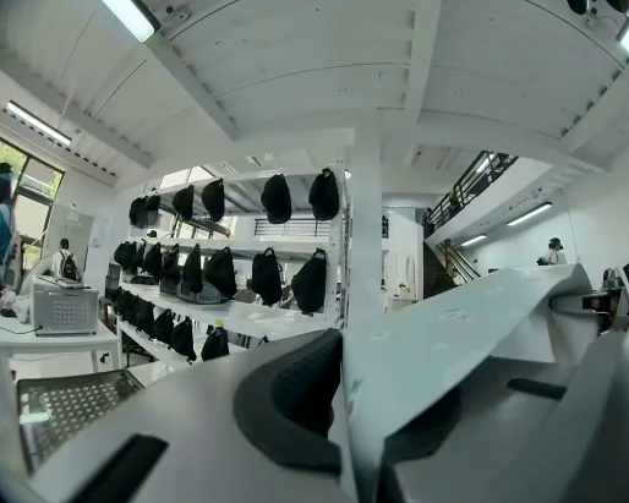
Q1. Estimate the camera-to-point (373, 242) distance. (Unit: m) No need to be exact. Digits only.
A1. 1.3

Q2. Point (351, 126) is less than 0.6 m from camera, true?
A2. No.

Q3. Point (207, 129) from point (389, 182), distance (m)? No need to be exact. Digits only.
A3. 6.7

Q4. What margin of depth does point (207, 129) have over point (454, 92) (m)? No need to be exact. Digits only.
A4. 0.8

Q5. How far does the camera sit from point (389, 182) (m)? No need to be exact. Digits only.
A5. 6.8

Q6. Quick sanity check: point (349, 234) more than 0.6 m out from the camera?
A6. Yes.

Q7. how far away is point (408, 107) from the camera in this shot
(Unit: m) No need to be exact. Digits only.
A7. 1.2

